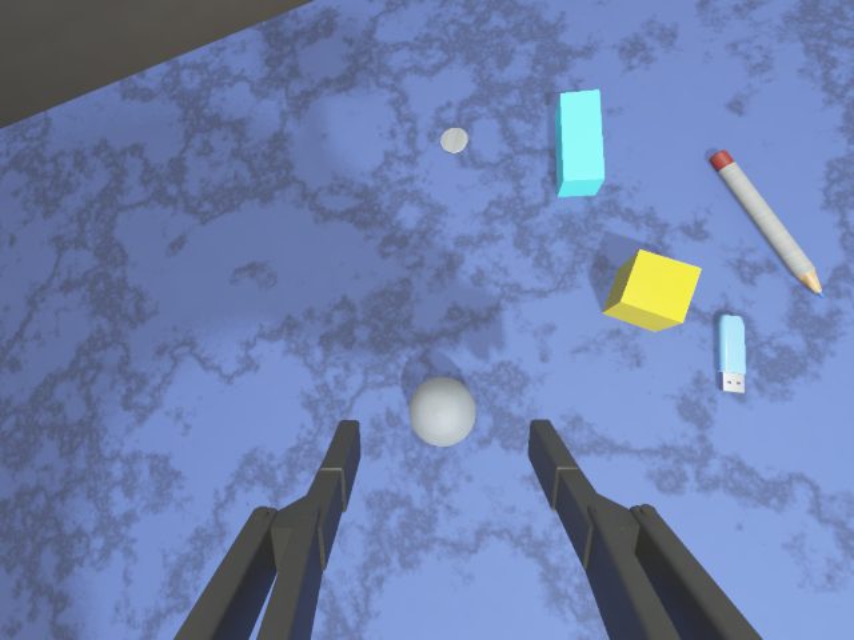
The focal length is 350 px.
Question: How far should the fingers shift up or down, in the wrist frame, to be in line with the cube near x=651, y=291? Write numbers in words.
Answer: Up: six centimetres

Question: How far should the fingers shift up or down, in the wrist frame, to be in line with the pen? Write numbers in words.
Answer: Up: ten centimetres

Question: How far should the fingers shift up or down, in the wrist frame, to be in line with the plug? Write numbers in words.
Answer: Up: two centimetres

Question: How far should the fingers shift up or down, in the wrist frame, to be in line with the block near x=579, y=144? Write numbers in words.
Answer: Up: fifteen centimetres

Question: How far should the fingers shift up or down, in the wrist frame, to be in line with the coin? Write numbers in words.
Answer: Up: seventeen centimetres

